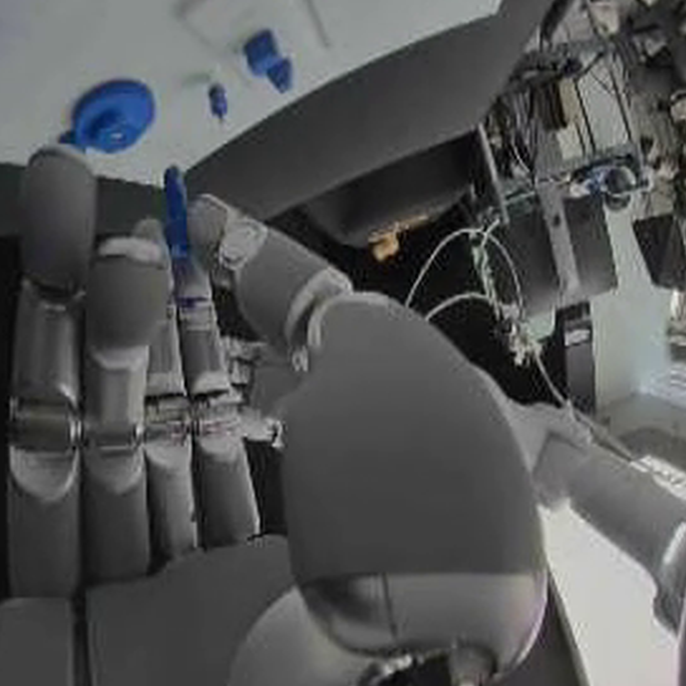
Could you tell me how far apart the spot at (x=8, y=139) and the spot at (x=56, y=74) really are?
~64 mm.
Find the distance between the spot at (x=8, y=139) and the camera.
~138 mm.
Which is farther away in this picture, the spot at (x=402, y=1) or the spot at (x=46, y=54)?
The spot at (x=402, y=1).
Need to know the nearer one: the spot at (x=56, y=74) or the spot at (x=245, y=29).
The spot at (x=56, y=74).
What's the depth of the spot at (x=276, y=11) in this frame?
~180 mm.
